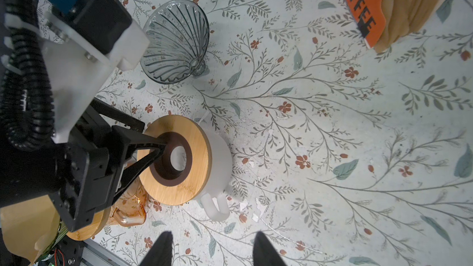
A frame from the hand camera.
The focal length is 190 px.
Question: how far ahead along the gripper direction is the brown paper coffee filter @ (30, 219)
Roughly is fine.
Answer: About 9 centimetres.

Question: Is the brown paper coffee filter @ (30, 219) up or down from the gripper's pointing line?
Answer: The gripper should go down.

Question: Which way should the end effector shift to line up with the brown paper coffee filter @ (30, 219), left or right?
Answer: Easy: left.

